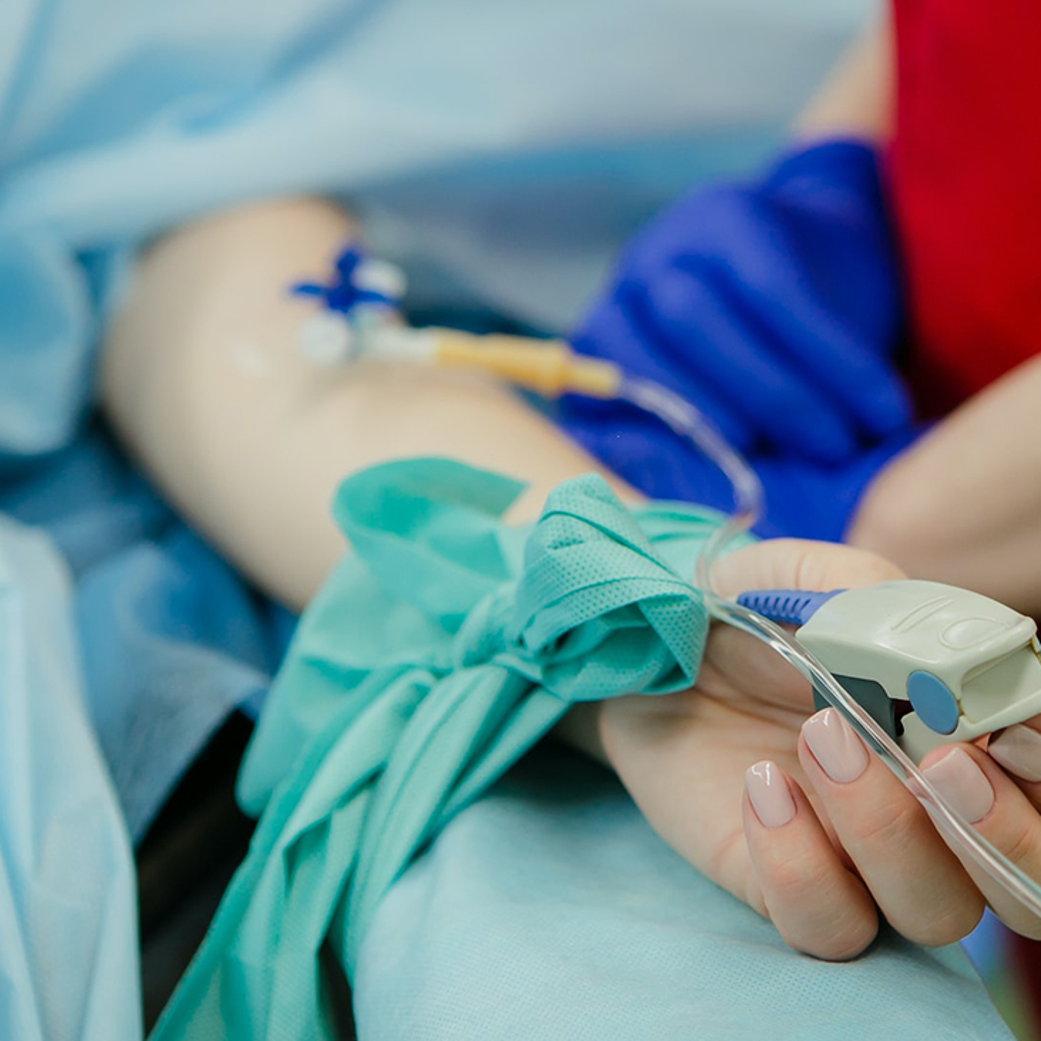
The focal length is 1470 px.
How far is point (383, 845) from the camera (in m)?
0.450
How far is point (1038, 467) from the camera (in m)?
0.494
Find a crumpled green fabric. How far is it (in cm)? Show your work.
Pixel: (426, 709)
Opposite edges: (158, 1038), (603, 482)
Size in the image = √((603 − 158)² + (1038 − 482)²) = 712 px
Real size ≈ 22.0 cm
Depth = focal length × real size / size in the image = 1470 × 22.0 / 712 = 45.4 cm
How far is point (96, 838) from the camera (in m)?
0.458
